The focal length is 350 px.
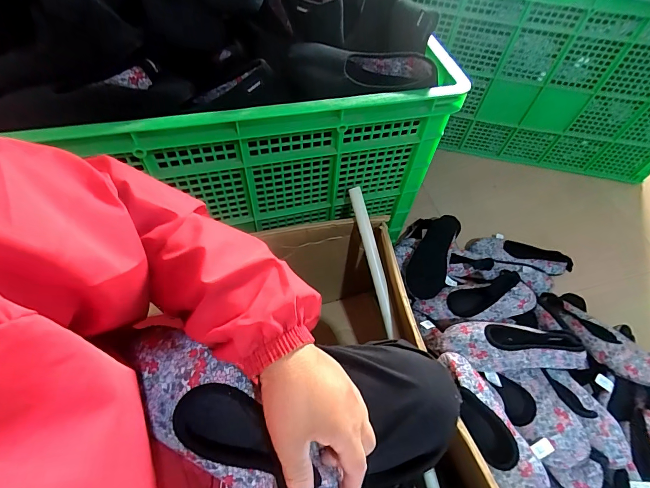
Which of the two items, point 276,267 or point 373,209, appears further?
point 373,209

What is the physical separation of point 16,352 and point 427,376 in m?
0.346

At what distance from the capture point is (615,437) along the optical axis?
0.604m

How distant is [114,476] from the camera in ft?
0.678

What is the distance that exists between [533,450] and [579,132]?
1.014 metres

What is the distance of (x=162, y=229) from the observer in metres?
0.318

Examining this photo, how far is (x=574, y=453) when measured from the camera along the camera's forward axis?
0.574 meters

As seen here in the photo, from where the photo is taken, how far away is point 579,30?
0.905m

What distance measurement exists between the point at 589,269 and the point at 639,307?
0.170 metres

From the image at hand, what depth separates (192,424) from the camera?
1.095 ft

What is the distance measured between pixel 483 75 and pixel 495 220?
0.457 meters

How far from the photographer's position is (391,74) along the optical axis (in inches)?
23.54

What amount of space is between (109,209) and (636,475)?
887mm

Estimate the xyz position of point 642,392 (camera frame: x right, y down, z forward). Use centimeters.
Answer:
(65.6, 30.6, 72.2)

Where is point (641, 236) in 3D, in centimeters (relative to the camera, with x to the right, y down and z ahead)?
(96.5, -2.3, 106.6)

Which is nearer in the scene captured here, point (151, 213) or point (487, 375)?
point (151, 213)

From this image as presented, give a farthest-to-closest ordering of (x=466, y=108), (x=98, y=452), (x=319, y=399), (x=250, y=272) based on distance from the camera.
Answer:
(x=466, y=108) > (x=250, y=272) > (x=319, y=399) > (x=98, y=452)

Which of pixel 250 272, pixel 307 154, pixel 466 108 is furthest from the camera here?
pixel 466 108

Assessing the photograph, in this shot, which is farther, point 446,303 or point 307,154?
point 446,303

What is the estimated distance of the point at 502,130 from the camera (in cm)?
117.1

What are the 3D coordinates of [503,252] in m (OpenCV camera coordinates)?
(0.497, 0.025, 0.975)

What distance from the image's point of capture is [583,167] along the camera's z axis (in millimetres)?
1231

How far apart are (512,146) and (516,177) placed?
119mm
